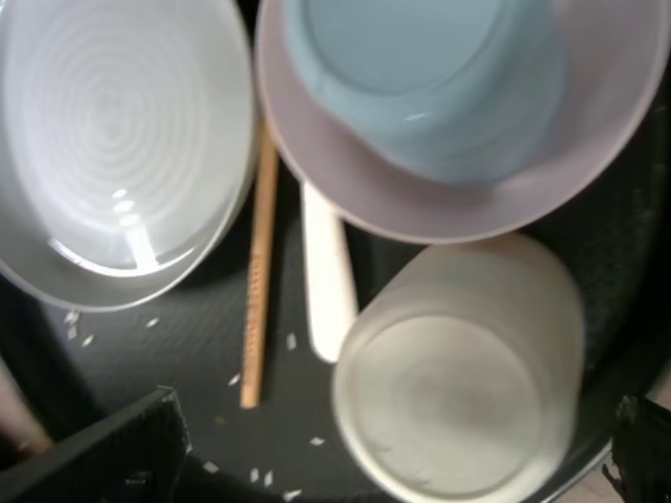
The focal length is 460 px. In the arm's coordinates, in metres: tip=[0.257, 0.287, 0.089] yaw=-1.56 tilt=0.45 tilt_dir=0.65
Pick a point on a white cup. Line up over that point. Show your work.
White cup: at (460, 370)
Spot straight below the gripper: (411, 395)
Error right in the image ~ 0.012 m
Error up in the image ~ 0.007 m
Image right, in the arm's axes = (cos(yaw), sin(yaw)) = (cos(-1.56), sin(-1.56)) = (0.011, -1.000)
Image up, in the arm's axes = (-sin(yaw), cos(yaw)) = (1.000, 0.011)
Move = error right * image right + error up * image up = 0.012 * (0.011, -1.000) + 0.007 * (1.000, 0.011) = (0.007, -0.012) m
Target = tip + move = (0.257, 0.287) + (0.007, -0.012) = (0.264, 0.275) m
Length of the move = sqrt(0.007**2 + (-0.012)**2) = 0.014 m
Lined up to begin with (within 0.02 m)? 0.014 < 0.02, so yes
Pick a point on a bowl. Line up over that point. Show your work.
Bowl: at (417, 210)
Spot straight below the gripper: (411, 395)
Error right in the image ~ -0.013 m
Error up in the image ~ 0.043 m
Image right, in the arm's axes = (cos(yaw), sin(yaw)) = (cos(-1.56), sin(-1.56)) = (0.011, -1.000)
Image up, in the arm's axes = (-sin(yaw), cos(yaw)) = (1.000, 0.011)
Move = error right * image right + error up * image up = -0.013 * (0.011, -1.000) + 0.043 * (1.000, 0.011) = (0.043, 0.013) m
Target = tip + move = (0.257, 0.287) + (0.043, 0.013) = (0.300, 0.300) m
Length of the move = sqrt(0.043**2 + 0.013**2) = 0.045 m
Lined up to begin with (within 0.02 m)? 0.045 >= 0.02, so no
